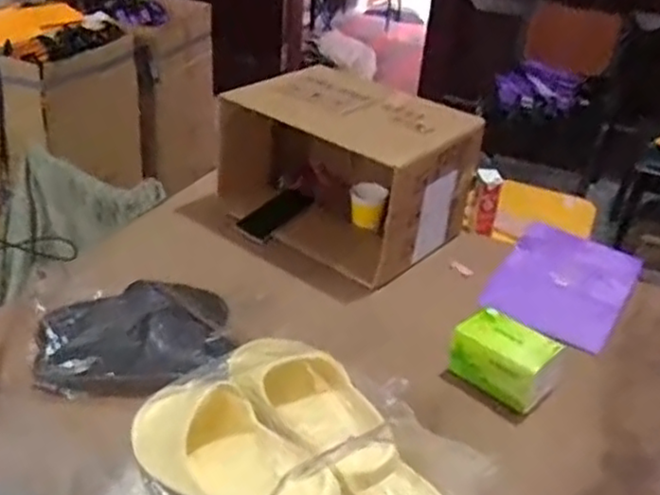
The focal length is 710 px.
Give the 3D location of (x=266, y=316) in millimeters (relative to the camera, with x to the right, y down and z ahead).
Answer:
(-97, 106, 1078)

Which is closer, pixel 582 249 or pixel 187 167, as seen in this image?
pixel 582 249

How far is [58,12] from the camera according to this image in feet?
6.485

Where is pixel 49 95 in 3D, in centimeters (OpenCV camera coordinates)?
(-72.1, -39.2, 180.1)

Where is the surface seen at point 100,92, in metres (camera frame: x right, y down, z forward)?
(-0.634, -0.429, 1.939)

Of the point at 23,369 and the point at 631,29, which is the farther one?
the point at 631,29

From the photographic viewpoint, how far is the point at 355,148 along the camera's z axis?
1118 mm

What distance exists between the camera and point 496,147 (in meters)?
2.632

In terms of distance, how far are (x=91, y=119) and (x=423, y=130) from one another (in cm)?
115.5

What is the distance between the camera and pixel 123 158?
2064 millimetres

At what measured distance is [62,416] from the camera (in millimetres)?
843

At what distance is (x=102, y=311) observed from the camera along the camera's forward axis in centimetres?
96.6

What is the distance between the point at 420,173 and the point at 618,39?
1.486 m

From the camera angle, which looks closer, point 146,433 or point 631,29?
point 146,433

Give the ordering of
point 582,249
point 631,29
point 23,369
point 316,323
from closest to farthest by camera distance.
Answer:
point 23,369 < point 316,323 < point 582,249 < point 631,29

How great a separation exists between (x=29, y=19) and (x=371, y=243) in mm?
1234

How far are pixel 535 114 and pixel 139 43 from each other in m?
1.291

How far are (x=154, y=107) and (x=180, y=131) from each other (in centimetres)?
14.8

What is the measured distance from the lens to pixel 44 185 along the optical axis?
1424mm

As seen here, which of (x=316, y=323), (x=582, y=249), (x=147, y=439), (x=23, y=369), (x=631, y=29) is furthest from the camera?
(x=631, y=29)

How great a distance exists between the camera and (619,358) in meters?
1.061

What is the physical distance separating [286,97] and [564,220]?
0.643 meters

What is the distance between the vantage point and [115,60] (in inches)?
76.84
